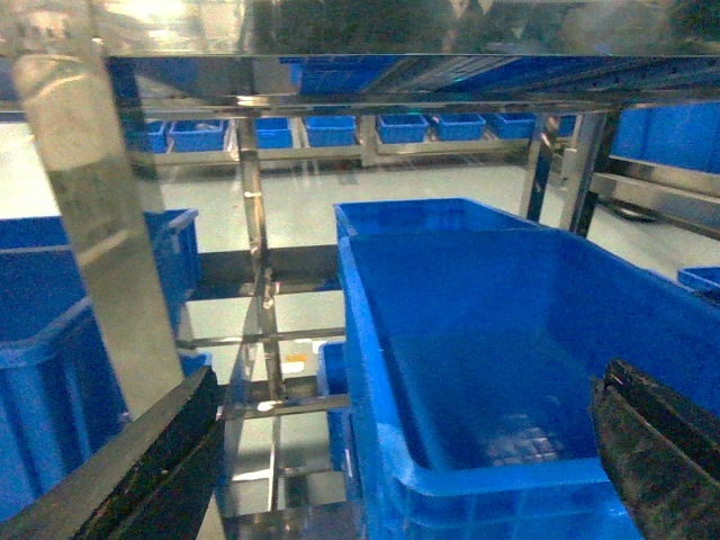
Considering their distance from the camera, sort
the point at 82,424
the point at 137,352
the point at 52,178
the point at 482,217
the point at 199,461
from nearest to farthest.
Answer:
the point at 199,461 → the point at 52,178 → the point at 137,352 → the point at 82,424 → the point at 482,217

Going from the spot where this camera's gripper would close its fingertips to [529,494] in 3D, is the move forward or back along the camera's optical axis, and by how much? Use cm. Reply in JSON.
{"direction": "forward", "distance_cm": 12.6}

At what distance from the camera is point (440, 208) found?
3.487 ft

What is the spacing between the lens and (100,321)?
0.24m

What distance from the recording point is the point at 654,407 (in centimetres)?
8.3

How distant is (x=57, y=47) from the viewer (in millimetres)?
177

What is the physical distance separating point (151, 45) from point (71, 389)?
1.060 ft

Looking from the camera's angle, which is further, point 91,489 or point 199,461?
point 199,461

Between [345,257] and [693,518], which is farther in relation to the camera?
[345,257]

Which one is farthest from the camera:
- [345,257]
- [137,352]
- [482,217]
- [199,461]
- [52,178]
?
[482,217]

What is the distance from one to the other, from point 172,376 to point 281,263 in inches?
32.33

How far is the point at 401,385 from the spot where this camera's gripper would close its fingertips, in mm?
492

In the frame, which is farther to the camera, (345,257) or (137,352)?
(345,257)

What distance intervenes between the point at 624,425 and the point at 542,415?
1.567 ft

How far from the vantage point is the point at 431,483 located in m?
0.22

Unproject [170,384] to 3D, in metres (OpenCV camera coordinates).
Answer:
(-0.119, 0.062, 0.271)

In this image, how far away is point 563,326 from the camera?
66.1 cm

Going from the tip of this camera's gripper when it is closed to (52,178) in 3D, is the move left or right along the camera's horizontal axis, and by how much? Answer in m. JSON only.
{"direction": "left", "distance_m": 0.150}

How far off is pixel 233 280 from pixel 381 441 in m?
0.85

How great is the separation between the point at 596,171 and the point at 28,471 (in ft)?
3.52

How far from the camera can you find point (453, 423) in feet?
1.68

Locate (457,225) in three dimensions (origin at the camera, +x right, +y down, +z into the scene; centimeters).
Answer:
(21.0, -13.2, 107.3)

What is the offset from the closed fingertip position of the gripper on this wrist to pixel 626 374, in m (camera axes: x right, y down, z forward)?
(0.043, -0.004, -0.010)

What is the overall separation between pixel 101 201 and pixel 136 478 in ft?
0.58

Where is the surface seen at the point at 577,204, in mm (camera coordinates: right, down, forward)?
(480, -177, 1033)

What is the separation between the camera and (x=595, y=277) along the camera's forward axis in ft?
1.89

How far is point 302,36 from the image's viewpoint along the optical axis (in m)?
0.18
